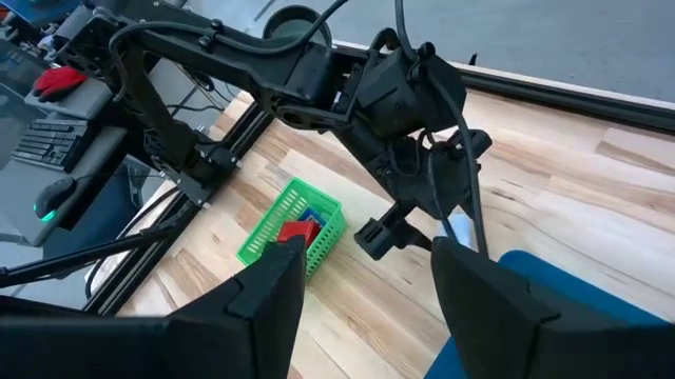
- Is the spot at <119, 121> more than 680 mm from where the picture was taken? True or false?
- True
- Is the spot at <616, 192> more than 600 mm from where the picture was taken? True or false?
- False
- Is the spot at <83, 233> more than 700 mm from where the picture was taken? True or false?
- True
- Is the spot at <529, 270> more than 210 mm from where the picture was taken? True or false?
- True
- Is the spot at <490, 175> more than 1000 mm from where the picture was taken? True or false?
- False
